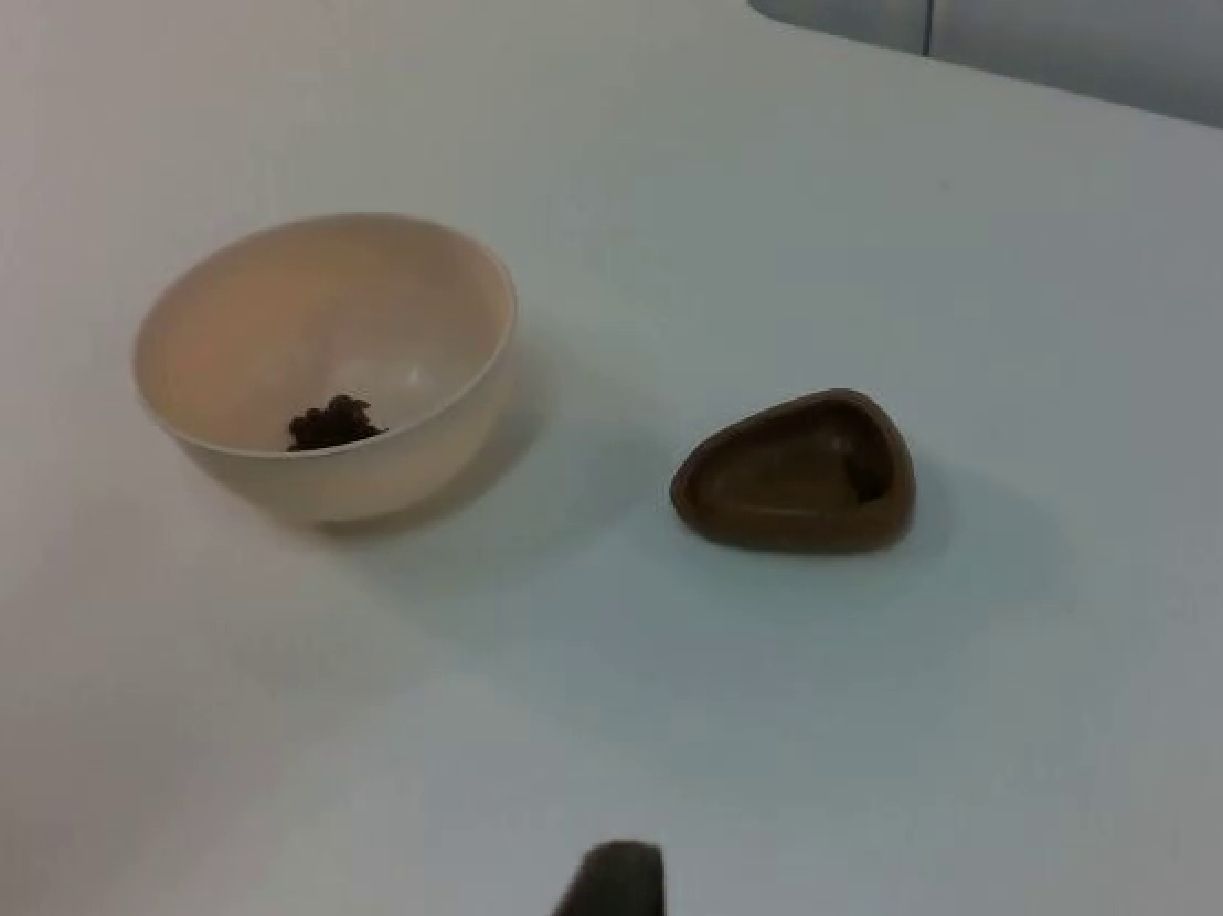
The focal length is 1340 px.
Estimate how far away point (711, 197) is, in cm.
68.7
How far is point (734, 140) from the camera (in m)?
0.72
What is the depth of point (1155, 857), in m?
0.43
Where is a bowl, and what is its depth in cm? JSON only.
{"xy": [385, 310], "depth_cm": 58.1}
